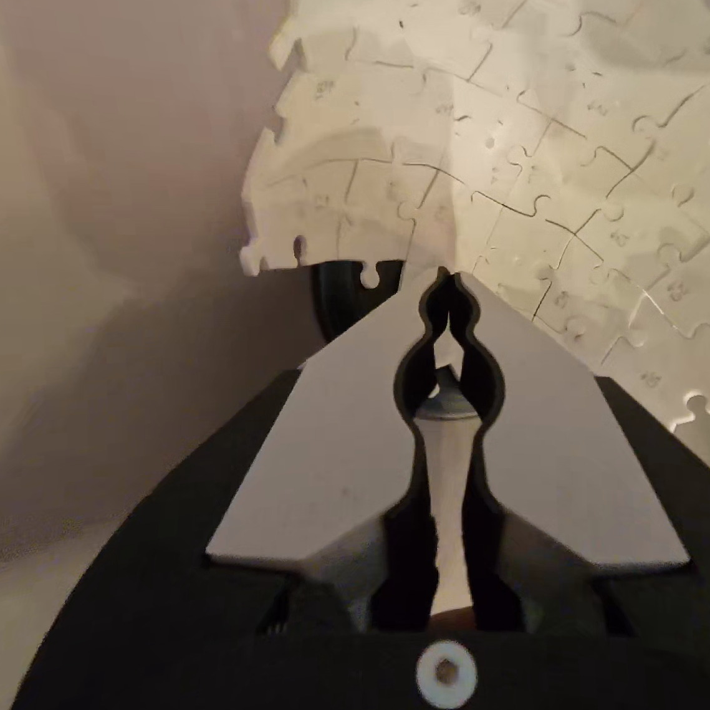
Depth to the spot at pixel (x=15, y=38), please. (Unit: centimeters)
Approximately 13.2 cm.

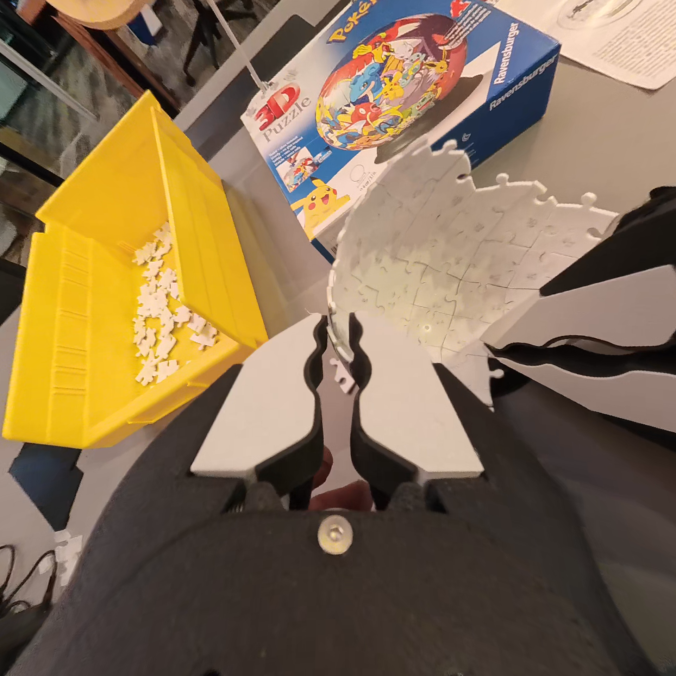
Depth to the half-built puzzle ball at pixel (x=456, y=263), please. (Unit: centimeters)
Approximately 17.5 cm.

